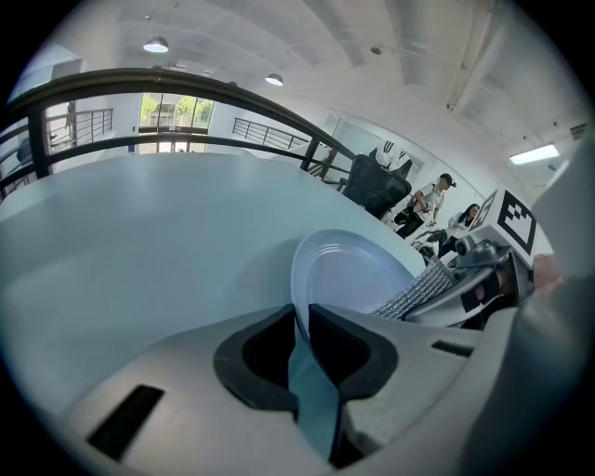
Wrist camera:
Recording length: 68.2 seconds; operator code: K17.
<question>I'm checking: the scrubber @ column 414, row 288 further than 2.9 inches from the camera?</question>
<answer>yes</answer>
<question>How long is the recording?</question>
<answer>68.2 seconds</answer>
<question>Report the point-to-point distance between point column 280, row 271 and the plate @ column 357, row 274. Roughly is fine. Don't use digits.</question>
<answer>four inches</answer>
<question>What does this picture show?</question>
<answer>A fisheye view from a gripper holding the edge of a pale plate over a light-coloured table, with a sparkly scrubber and a second gripper with a black-and-white marker at the right, and people in a bright room behind.</answer>
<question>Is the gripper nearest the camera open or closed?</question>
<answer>It is closed, pinching something thin between its dark fingertips.</answer>
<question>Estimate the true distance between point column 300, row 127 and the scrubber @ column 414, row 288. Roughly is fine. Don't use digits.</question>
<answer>thirty-eight inches</answer>
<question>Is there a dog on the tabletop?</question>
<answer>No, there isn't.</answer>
